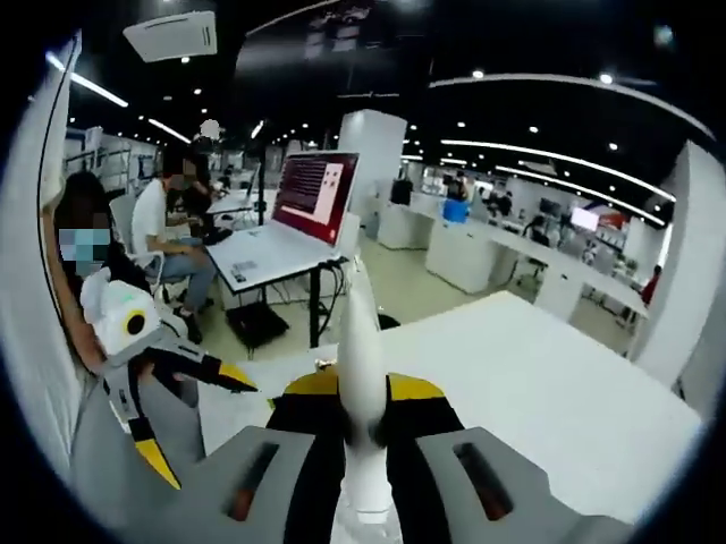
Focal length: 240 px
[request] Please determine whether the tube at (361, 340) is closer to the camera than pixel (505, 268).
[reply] yes
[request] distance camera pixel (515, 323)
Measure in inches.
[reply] 27.4 in
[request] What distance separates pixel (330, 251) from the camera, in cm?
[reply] 53.7 cm
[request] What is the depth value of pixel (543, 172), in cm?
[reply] 403.4 cm
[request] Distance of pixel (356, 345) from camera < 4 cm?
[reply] no
